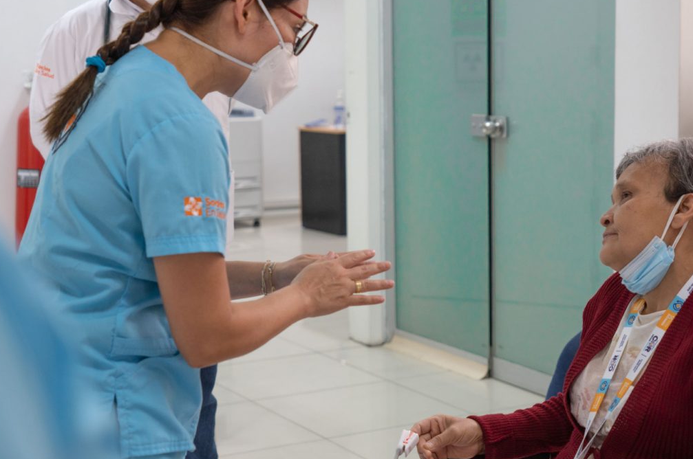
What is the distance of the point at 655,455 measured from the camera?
1.80m

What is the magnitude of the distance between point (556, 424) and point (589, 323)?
22 cm

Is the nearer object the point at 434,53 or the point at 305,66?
the point at 434,53

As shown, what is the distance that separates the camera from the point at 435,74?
16.7ft

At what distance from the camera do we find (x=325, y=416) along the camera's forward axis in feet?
14.2

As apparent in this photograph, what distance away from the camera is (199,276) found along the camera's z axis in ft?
4.38

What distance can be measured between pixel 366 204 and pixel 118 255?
404cm

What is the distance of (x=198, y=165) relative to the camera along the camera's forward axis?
53.1 inches

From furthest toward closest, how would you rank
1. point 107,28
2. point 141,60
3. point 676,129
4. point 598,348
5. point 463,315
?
point 463,315 > point 676,129 > point 107,28 > point 598,348 > point 141,60

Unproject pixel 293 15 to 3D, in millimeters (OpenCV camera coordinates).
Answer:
(-85, -343, 1597)

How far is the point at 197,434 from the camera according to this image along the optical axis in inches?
109

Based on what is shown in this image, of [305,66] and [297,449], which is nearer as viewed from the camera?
[297,449]

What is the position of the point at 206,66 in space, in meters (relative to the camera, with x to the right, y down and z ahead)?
(-0.21, -0.25, 1.51)

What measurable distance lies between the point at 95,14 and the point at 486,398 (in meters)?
2.58

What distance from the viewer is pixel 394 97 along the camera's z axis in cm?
538

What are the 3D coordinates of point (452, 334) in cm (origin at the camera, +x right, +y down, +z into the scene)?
(54, 54, 513)

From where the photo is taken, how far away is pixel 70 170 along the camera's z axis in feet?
4.54

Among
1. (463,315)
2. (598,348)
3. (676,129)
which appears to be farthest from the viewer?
(463,315)

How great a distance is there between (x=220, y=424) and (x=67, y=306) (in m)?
2.95

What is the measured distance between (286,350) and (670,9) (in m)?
2.86

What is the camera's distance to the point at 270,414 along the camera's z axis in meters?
4.37

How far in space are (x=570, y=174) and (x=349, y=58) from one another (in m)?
1.61

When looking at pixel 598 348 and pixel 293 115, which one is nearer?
pixel 598 348
